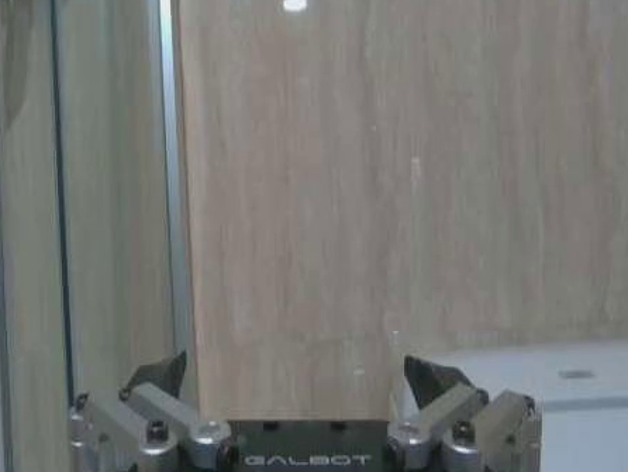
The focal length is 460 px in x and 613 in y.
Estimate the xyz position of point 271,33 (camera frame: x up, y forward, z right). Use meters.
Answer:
(0.287, 0.852, -0.085)

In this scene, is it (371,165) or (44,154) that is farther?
(371,165)

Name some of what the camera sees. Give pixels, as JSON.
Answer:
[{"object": "glass shower screen", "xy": [79, 164]}]

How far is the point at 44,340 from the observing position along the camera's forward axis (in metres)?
0.410

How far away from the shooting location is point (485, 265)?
0.827 meters

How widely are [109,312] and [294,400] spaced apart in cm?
35.9

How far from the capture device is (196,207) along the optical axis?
83.2cm

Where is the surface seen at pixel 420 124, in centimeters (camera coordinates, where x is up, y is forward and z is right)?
(15.1, 84.4, 18.8)

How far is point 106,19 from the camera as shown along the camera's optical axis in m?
0.592

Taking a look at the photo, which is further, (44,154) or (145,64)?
(145,64)

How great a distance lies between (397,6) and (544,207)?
0.376 meters

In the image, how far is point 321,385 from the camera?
0.809m

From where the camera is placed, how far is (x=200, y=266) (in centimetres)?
82.4

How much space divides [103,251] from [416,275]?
0.521 meters

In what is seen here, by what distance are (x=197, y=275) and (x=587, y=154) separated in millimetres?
710

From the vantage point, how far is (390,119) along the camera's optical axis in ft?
2.769

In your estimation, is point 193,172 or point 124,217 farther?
point 193,172

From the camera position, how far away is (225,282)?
823 mm
